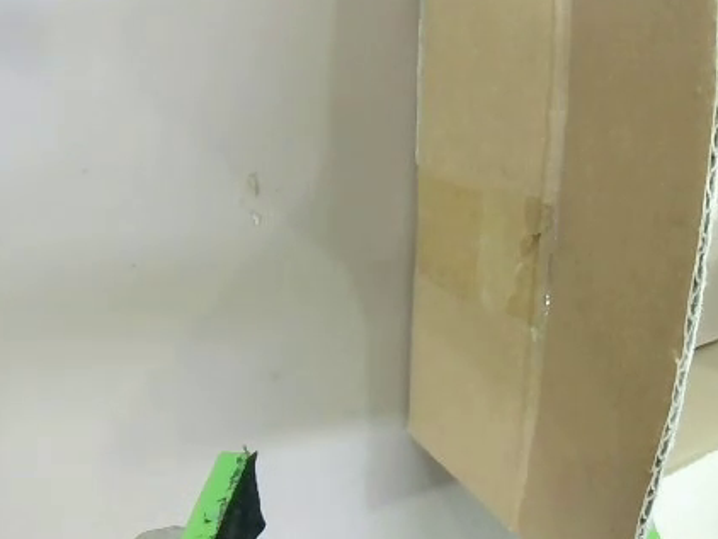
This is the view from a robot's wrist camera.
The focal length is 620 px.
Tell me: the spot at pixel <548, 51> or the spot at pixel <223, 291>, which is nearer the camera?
the spot at pixel <548, 51>
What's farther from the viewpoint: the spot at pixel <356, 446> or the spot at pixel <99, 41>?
the spot at pixel <356, 446>
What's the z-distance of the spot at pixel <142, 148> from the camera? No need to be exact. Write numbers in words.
twenty-four centimetres
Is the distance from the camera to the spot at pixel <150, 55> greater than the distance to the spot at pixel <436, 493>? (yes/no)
no
